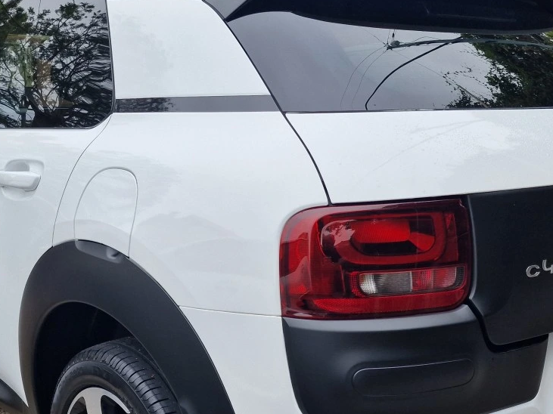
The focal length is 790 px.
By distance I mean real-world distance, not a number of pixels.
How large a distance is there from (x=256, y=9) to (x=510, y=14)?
0.78 m

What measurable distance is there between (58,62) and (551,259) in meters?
1.50

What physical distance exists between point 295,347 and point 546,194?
0.61 m

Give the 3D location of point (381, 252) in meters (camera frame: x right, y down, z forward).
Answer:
(0.20, 0.09, 1.49)

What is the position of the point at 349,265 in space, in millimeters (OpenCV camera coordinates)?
(138, 111, 1477)

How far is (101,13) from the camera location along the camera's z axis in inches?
87.4

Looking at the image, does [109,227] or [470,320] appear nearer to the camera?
[470,320]

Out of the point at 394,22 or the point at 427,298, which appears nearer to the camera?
the point at 427,298

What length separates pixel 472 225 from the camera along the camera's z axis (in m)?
1.51

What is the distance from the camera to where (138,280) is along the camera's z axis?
176 cm

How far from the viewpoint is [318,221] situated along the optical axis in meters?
1.48

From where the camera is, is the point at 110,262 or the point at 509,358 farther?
the point at 110,262

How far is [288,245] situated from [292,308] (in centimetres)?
12

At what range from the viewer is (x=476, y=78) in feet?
6.12

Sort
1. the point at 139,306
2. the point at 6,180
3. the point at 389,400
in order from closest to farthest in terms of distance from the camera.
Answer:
the point at 389,400 < the point at 139,306 < the point at 6,180

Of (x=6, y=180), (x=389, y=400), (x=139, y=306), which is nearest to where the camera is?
(x=389, y=400)

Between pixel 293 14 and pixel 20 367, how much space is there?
134 centimetres

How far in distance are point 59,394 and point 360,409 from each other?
0.99 m

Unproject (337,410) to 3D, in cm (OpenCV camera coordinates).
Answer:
(11, 38, 144)

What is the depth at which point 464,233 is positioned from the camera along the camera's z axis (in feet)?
4.96

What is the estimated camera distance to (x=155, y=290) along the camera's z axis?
1712mm

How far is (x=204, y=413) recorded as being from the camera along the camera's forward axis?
63.3 inches

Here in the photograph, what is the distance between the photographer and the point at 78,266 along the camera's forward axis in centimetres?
196
